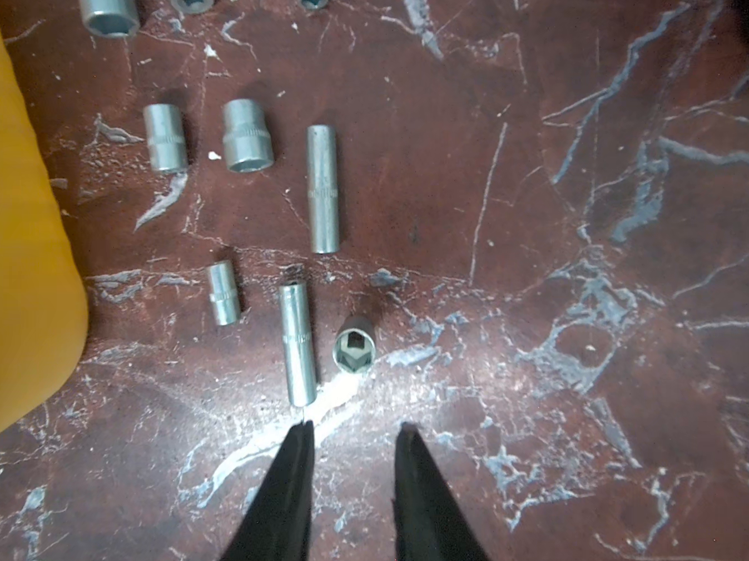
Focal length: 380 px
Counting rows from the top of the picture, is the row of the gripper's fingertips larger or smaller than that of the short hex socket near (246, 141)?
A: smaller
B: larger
B
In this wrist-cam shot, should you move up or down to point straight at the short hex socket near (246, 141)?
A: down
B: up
B
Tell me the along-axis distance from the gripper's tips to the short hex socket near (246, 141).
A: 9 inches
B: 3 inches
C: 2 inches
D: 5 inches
B
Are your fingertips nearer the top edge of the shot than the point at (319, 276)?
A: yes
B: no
B
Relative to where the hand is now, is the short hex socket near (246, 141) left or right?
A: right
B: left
B
